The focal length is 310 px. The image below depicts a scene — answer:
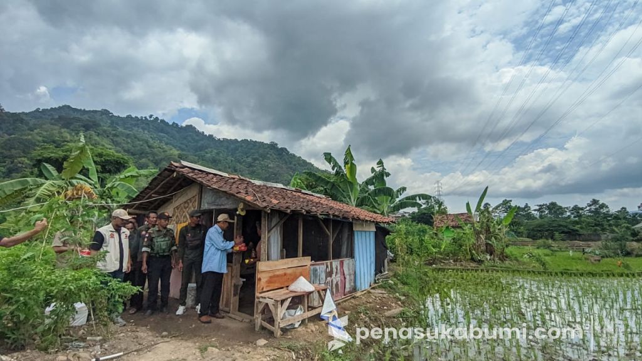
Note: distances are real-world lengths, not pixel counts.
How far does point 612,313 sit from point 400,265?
6.83 metres

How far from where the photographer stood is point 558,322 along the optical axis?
23.2ft

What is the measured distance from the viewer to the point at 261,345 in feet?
16.0

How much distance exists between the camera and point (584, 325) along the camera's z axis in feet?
22.5

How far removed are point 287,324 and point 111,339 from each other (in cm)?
272

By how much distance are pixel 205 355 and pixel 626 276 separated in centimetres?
1787

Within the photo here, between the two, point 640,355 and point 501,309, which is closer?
point 640,355

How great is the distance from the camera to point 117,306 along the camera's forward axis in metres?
4.81

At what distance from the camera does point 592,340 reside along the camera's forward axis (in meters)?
6.10

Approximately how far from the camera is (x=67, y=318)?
13.1 ft

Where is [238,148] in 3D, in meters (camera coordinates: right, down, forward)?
(-16.58, -6.37, 62.41)

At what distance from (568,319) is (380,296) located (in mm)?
4376

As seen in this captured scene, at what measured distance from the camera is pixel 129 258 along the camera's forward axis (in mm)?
5922

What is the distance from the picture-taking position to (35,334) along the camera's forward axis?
407 cm

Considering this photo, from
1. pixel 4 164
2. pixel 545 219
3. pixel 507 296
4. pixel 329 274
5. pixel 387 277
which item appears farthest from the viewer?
pixel 545 219

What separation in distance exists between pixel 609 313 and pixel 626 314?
0.50 m

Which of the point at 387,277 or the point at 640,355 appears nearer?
the point at 640,355

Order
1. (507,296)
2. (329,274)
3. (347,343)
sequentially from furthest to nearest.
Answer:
(507,296)
(329,274)
(347,343)

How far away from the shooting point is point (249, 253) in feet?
24.5

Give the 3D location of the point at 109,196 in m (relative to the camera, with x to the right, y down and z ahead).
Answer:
(-6.49, 0.49, 9.52)

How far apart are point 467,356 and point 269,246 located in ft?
13.1

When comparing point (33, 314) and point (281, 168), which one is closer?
point (33, 314)

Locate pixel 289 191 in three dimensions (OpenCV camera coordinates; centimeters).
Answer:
(-92, 33, 922)
